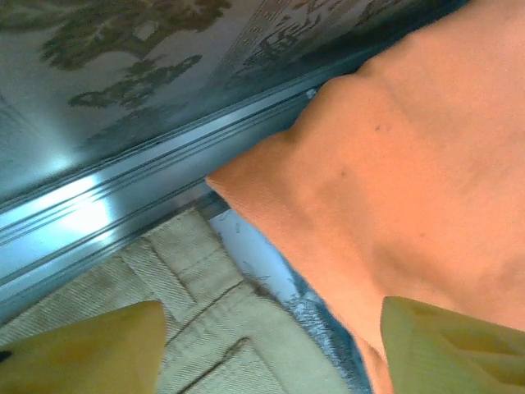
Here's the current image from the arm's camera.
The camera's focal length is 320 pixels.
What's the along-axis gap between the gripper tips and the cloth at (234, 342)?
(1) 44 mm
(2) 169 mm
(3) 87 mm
3
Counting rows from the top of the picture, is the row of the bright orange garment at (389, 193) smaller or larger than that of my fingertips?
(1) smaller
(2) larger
1
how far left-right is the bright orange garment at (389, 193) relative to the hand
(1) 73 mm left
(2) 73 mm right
2
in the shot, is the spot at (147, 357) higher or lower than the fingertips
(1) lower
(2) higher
1
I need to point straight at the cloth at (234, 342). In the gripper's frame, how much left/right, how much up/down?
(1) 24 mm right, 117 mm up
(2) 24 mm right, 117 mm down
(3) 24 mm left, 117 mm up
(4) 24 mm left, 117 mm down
4
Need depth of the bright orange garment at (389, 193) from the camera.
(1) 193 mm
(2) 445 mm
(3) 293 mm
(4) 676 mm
1
